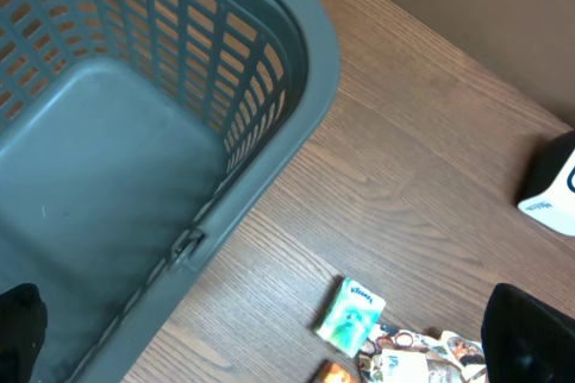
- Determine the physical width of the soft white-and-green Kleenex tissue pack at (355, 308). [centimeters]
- Around 5.3 centimeters across.
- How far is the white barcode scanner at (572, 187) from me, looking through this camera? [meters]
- The camera is 0.462 meters from the white barcode scanner at (572, 187).
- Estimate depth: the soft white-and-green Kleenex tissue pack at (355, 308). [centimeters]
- I'd say 44.7 centimeters.
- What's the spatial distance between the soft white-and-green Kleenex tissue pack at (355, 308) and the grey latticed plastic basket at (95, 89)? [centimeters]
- It comes to 40.2 centimeters.
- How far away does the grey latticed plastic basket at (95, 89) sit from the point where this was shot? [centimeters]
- Somewhere near 46.6 centimeters.
